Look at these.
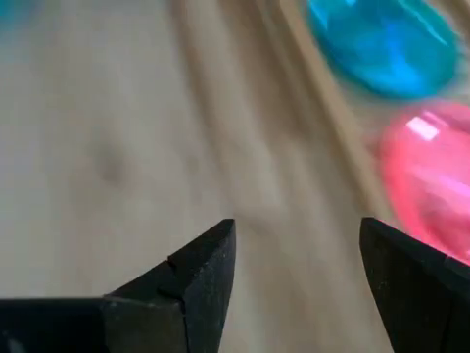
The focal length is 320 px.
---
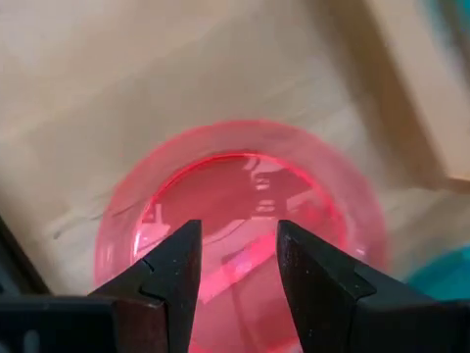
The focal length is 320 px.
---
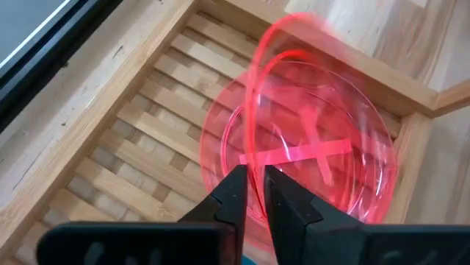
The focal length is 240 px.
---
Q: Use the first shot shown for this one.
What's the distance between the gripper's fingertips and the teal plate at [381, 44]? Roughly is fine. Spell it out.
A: twenty-seven centimetres
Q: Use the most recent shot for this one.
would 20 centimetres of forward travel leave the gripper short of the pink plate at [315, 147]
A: nope
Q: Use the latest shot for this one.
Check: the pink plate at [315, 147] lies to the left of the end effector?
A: nope
